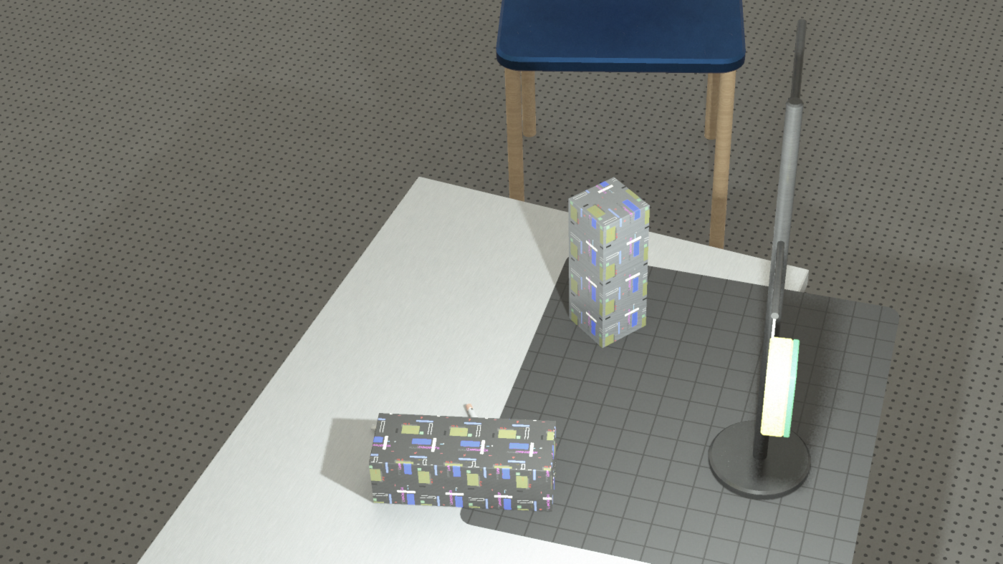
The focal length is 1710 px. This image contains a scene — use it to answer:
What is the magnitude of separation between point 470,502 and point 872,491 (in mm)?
1096

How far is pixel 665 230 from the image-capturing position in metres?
3.347

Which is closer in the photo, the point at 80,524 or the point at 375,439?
the point at 375,439

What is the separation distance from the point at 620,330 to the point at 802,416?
254 mm

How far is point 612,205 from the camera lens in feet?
6.713

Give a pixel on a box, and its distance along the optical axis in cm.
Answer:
(463,462), 191.9 cm

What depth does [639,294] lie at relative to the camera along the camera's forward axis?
2132mm

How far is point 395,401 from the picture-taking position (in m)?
2.091

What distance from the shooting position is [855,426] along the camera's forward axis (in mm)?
2035

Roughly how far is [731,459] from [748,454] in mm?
22

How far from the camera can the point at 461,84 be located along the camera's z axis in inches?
147.31

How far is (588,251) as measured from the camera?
2072 mm

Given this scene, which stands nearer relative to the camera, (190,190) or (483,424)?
(483,424)

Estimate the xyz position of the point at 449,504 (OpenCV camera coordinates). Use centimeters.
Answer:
(-5.9, 25.6, 195.9)

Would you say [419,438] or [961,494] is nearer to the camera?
[419,438]

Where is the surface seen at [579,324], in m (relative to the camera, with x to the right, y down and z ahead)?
(0.099, 0.054, 2.175)

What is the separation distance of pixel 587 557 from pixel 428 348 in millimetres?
390

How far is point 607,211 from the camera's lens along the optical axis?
2038 mm
